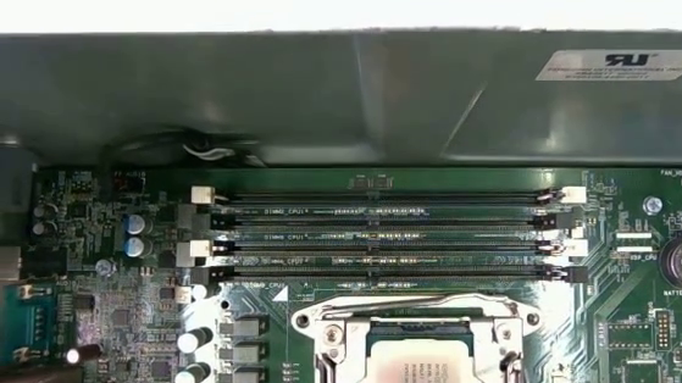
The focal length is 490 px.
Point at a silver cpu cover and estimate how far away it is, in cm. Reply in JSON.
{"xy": [383, 347], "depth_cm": 18.9}
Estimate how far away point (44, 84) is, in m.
0.112
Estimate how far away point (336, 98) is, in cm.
12.4
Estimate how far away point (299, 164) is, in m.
0.202
